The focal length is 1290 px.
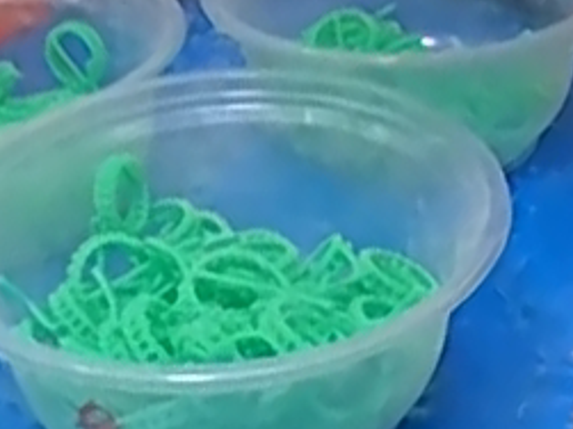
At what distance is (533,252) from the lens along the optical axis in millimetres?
384

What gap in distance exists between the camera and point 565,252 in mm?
382

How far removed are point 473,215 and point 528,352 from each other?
0.056 meters

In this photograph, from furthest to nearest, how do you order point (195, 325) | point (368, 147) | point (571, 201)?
point (571, 201)
point (368, 147)
point (195, 325)

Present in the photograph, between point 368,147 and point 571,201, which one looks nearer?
point 368,147

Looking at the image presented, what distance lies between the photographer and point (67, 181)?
35.0cm

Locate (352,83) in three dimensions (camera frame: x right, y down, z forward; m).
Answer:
(0.018, -0.037, 0.357)

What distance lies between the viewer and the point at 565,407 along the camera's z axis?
32.5 centimetres

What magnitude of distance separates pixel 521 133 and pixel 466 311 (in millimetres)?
93

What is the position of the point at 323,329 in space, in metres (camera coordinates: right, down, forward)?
(0.008, 0.026, 0.294)

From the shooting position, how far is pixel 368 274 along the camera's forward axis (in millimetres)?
324

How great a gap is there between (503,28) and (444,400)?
0.194 metres

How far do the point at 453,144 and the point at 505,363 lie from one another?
0.200 ft

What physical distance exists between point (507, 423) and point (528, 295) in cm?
5.5

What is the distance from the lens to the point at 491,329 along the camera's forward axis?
35.5 centimetres

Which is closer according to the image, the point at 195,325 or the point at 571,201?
the point at 195,325

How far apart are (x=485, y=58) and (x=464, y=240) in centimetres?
12.4

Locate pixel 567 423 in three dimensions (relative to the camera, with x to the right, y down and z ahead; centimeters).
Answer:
(7.0, 5.2, 32.0)

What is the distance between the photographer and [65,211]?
1.149 ft

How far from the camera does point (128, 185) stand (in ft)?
1.179

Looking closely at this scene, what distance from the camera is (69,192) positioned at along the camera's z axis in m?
0.351

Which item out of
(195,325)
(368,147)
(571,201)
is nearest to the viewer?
(195,325)
